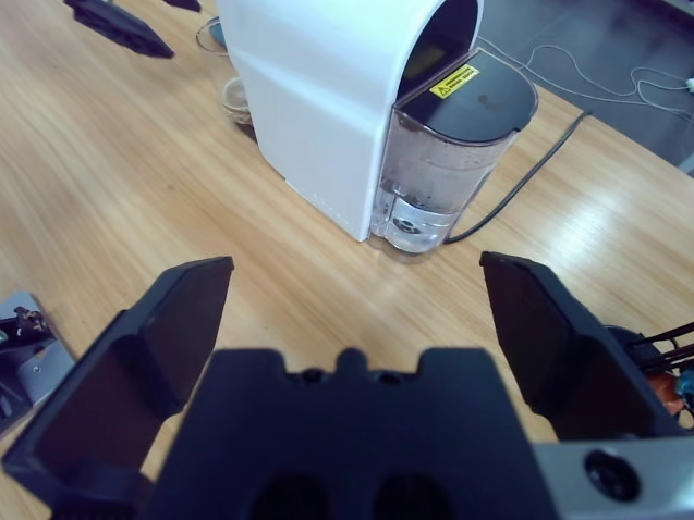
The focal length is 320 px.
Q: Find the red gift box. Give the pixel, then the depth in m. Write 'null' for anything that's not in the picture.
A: null
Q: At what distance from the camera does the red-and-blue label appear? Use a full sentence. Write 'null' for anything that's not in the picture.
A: null
Q: How far into the scene is the spot at (x=272, y=124), counting from the camera? Use a full sentence.
A: The camera sees the spot at (x=272, y=124) at a depth of 0.333 m.
Q: Quick one: depth of the yellow warning label? Use a full sentence. Write 'null' for anything that's not in the picture.
A: The camera's distance to the yellow warning label comes out to 0.228 m.
